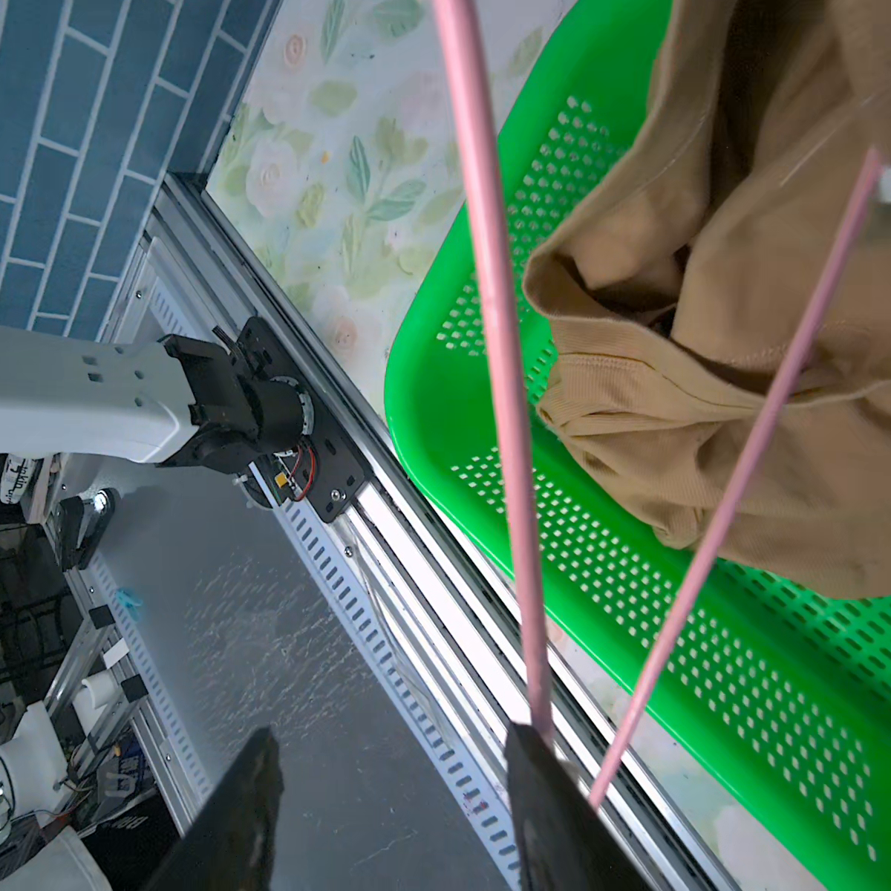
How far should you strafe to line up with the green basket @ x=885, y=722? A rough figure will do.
Best guess: 10 inches right.
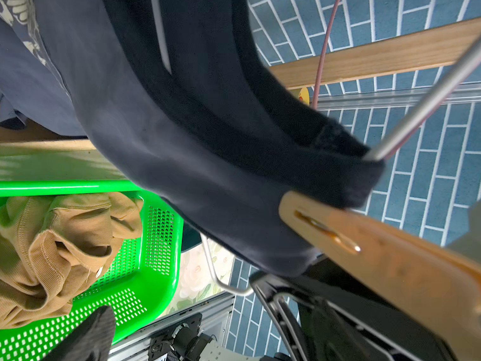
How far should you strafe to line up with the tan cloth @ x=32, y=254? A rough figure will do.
Best guess: 8 inches left.
